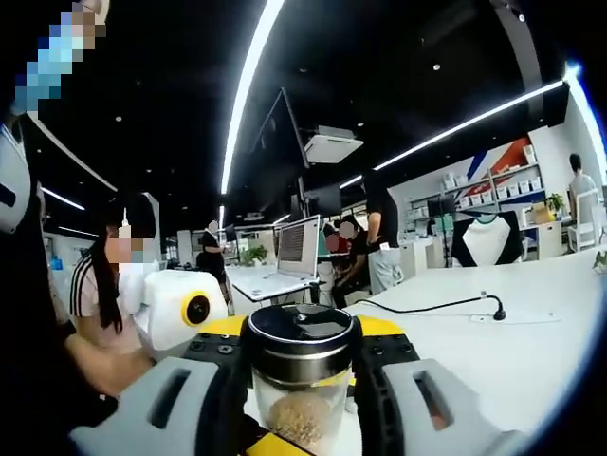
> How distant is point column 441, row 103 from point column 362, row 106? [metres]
Around 1.47 m.
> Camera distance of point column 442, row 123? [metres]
I'd say 2.85 m.
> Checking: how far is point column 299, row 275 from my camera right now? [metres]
Around 0.80 m.
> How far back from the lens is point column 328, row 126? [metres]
The camera is 3.05 m from point column 328, row 126.
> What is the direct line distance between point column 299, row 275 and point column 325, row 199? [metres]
That's roughly 1.42 m.
